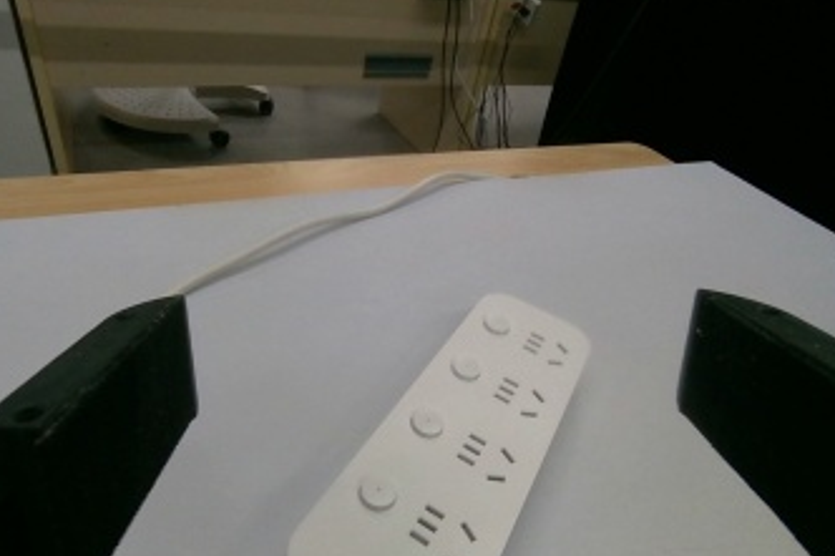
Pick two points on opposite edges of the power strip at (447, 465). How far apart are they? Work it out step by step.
Physical size ≈ 6.6 cm
Edges: (388, 418), (516, 519)
Apparent size = √((516 − 388)² + (519 − 418)²) = 163 px
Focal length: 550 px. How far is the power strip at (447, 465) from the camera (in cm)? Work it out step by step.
Distance from the camera = focal length × physical size / apparent size = 550 × 6.6 / 163 = 22.3 cm
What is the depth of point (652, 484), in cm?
27.2
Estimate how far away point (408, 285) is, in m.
0.365
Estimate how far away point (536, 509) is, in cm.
25.1
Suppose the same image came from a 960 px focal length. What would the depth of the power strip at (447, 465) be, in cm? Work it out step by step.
Distance from the camera = focal length × physical size / apparent size = 960 × 6.6 / 163 = 38.9 cm
